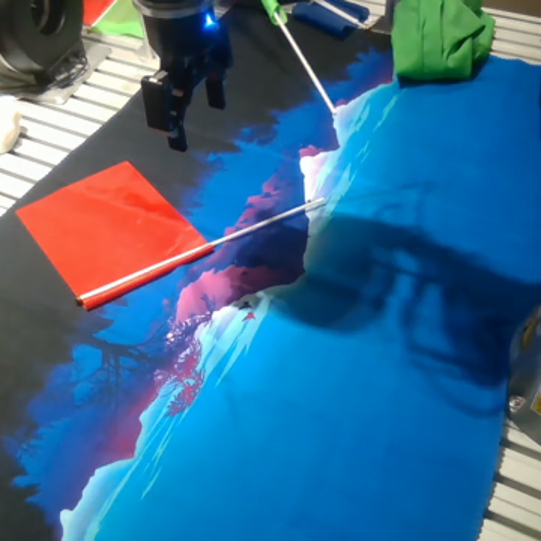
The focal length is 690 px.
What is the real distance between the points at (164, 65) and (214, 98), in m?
0.122
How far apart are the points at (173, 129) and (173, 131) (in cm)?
0.2
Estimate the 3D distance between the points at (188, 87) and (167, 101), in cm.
3.4
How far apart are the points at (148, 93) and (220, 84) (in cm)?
12.5
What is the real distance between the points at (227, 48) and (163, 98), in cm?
13.3
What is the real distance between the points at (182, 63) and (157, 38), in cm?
3.9
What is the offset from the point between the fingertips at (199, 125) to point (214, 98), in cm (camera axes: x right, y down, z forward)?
1.6, -3.7, 1.7
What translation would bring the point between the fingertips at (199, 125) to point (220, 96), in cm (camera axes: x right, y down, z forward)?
2.4, -3.7, 1.0
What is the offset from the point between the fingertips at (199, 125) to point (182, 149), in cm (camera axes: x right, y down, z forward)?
-1.5, 3.5, -3.3
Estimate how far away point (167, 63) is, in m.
0.724
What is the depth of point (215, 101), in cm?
84.6
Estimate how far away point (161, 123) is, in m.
0.745
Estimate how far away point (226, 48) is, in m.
0.804
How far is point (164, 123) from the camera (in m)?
0.739
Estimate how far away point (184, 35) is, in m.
0.698
